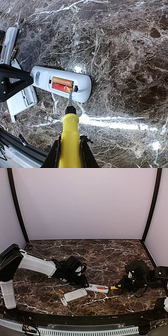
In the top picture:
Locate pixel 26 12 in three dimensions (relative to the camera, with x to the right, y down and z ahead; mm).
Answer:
(-161, -211, 275)

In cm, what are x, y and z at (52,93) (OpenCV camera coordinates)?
(-6.5, 2.0, 23.8)

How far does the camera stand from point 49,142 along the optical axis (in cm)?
24.9

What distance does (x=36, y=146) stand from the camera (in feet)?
0.897

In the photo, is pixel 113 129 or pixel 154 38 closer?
pixel 154 38

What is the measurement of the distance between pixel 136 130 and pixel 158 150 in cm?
5.4

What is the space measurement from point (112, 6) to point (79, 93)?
0.158 meters

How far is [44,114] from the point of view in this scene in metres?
0.251

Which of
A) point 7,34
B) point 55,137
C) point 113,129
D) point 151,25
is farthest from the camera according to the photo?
point 7,34

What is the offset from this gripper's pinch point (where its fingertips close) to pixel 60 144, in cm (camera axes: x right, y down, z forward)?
(-0.7, -0.4, -0.8)

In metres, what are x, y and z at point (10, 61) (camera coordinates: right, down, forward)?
(-0.220, -0.069, 0.309)

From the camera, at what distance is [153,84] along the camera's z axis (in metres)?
0.152

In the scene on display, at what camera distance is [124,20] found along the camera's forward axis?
0.165 meters

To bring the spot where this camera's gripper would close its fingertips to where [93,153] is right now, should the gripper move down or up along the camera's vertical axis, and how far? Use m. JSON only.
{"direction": "down", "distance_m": 0.077}

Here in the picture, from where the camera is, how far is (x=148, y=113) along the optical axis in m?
0.156

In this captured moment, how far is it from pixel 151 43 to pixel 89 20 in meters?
0.111

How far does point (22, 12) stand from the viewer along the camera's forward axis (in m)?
0.284

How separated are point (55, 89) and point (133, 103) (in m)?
0.132

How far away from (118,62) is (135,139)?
12.4cm

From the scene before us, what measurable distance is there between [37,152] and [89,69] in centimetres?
26.2

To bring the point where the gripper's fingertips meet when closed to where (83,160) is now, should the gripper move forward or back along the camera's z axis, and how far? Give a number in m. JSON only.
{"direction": "back", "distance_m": 0.029}

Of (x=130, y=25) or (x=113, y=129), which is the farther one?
(x=113, y=129)

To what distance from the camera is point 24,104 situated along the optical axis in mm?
257

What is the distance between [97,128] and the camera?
19.4 cm

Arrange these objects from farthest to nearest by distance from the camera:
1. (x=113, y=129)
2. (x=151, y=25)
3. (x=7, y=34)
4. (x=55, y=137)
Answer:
1. (x=7, y=34)
2. (x=55, y=137)
3. (x=113, y=129)
4. (x=151, y=25)

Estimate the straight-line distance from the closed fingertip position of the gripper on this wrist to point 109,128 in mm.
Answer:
108
